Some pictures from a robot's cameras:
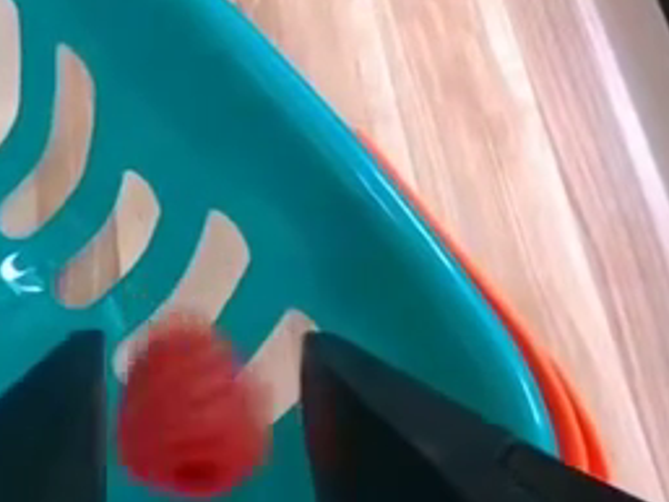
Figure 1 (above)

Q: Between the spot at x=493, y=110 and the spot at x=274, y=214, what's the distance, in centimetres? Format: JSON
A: {"estimate_cm": 13.6}
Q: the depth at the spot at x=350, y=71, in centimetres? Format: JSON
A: {"estimate_cm": 26.8}
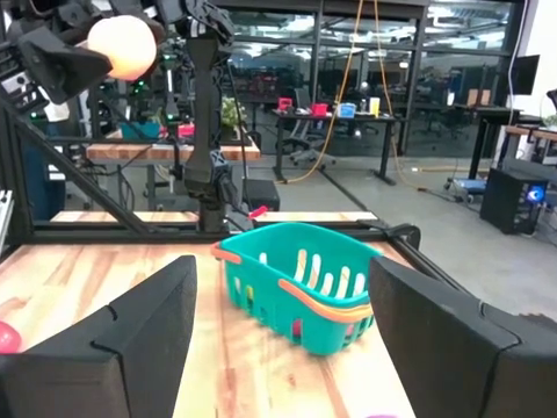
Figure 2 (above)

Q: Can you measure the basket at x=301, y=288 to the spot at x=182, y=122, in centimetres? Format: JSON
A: {"estimate_cm": 160.2}
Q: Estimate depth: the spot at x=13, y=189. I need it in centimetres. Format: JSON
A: {"estimate_cm": 64.9}
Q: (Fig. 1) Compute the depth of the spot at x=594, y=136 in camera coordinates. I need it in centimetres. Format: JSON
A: {"estimate_cm": 27.9}
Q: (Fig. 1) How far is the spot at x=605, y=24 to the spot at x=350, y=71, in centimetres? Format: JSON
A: {"estimate_cm": 8.9}
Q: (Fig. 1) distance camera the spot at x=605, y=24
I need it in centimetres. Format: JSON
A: {"estimate_cm": 29.8}
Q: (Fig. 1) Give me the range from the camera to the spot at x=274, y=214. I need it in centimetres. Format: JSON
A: {"estimate_cm": 15.8}
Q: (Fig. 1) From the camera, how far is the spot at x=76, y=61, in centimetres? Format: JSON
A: {"estimate_cm": 18.0}
